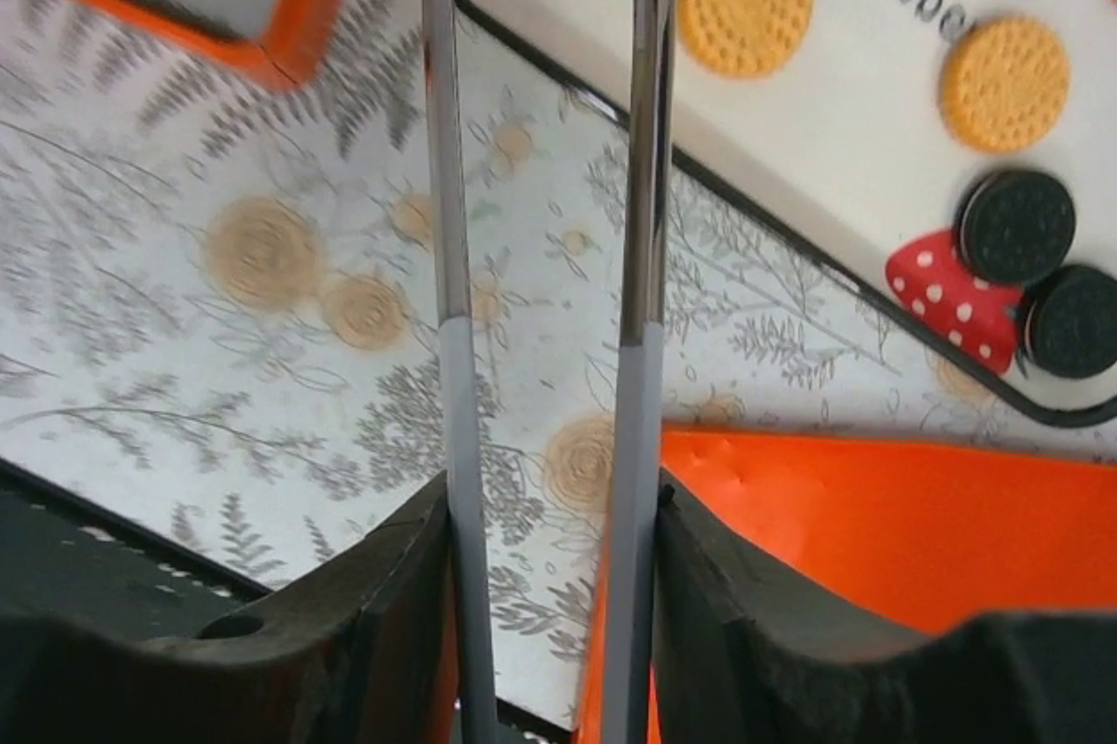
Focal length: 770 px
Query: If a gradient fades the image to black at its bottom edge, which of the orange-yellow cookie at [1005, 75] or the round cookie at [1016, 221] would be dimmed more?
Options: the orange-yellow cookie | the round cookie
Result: the round cookie
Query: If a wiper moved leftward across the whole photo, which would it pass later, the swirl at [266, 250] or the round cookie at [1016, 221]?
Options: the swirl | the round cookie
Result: the swirl
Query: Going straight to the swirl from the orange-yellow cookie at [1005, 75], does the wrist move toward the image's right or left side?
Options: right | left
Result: left
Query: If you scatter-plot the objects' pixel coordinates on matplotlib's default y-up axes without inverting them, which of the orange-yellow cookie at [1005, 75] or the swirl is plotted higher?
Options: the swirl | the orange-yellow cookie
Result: the swirl
